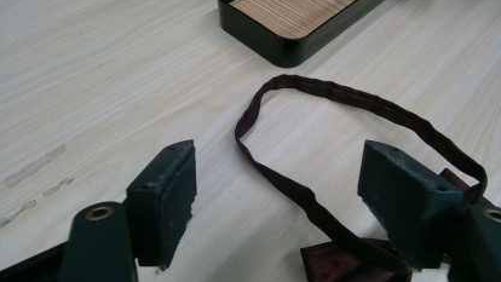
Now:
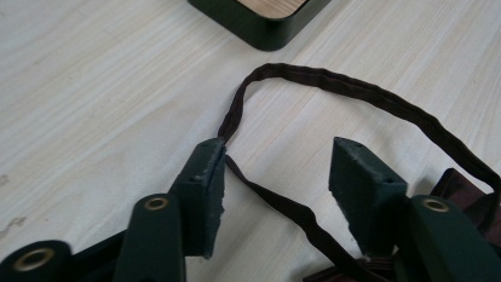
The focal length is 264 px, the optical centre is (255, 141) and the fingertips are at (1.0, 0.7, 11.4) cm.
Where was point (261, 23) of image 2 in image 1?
[280, 43]
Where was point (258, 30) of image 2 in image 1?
[277, 49]
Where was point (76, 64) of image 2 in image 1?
[129, 69]
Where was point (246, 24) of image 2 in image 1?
[268, 46]
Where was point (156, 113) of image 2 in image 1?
[187, 108]
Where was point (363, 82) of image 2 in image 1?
[365, 93]
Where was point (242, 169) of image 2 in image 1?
[255, 157]
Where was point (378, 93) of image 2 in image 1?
[378, 102]
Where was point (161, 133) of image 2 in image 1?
[189, 124]
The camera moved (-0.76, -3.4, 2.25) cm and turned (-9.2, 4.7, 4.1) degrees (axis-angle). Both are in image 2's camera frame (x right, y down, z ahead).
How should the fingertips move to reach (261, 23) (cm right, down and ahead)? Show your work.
Same point in image 1: (280, 43)
Lens distortion: small
Without the rotation = (280, 43) rotated by (9.2, -4.7, -4.1) degrees = (250, -9)
Shift in y = -9 - 23 = -32 px
Pixels from centre = -9 - 141 = -150 px
Depth = (focal length · move down - pixels from centre · move ahead) / shift = (264 · (-3.4) - (-150) · 2.25) / (-32) = (-897.6 - (-337.5)) / (-32) = -560.1 / (-32) = 17.5 cm
Right of the camera = (x - centre x) · depth / focal length = (261 - 255) · 17.5 / 264 = 0.4 cm
Down from the camera = (y - centre y) · depth / focal length = (23 - 141) · 17.5 / 264 = -7.8 cm
From the fingertips = (right, down, depth) - fingertips = (0.4, -7.8, 17.5) - (1.0, 0.7, 11.4) = (-0.6, -8.5, 6.1) cm
Between the fingers? no
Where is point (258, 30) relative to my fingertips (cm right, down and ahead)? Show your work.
Same point in image 1: (277, 49)
Lens distortion: small
Without the rotation = (277, 49) rotated by (9.2, -4.7, -4.1) degrees = (247, -2)
Shift in y = -2 - 30 = -32 px
Pixels from centre = -2 - 141 = -143 px
Depth = (focal length · move down - pixels from centre · move ahead) / shift = (264 · (-3.4) - (-143) · 2.25) / (-32) = (-897.6 - (-321.75)) / (-32) = -575.85 / (-32) = 18.0 cm
Right of the camera = (x - centre x) · depth / focal length = (258 - 255) · 18.0 / 264 = 0.2 cm
Down from the camera = (y - centre y) · depth / focal length = (30 - 141) · 18.0 / 264 = -7.6 cm
From the fingertips = (right, down, depth) - fingertips = (0.2, -7.6, 18.0) - (1.0, 0.7, 11.4) = (-0.8, -8.3, 6.6) cm
Between the fingers? no
